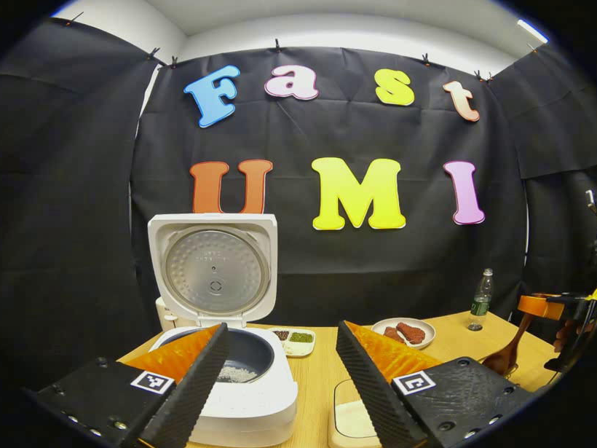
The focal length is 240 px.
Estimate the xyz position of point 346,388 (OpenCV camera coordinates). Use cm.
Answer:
(10.1, 37.6, 34.9)

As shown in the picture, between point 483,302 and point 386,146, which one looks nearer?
point 483,302

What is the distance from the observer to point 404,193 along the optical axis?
0.775 m

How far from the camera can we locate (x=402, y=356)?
0.091m

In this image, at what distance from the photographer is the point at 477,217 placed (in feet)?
2.293

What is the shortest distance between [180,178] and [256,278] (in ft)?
2.044

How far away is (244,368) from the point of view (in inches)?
15.53

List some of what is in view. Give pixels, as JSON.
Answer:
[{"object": "white rice cooker", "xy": [235, 403]}, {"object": "spoon", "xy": [501, 358]}, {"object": "shallow rice dish", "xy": [350, 419]}]

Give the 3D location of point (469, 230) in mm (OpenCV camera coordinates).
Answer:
(659, 27, 721)

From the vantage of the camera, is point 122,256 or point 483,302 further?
point 122,256

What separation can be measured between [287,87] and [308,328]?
103.2 centimetres

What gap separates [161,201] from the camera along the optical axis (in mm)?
774

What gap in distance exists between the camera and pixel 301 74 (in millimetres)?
811

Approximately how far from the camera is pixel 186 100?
0.804 meters

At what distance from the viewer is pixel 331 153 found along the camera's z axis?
812 mm

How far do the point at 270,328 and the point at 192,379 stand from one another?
0.710 metres

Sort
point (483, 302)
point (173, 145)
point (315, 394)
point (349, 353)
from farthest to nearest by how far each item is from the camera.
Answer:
point (173, 145)
point (483, 302)
point (315, 394)
point (349, 353)

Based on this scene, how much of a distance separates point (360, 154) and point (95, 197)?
987 mm
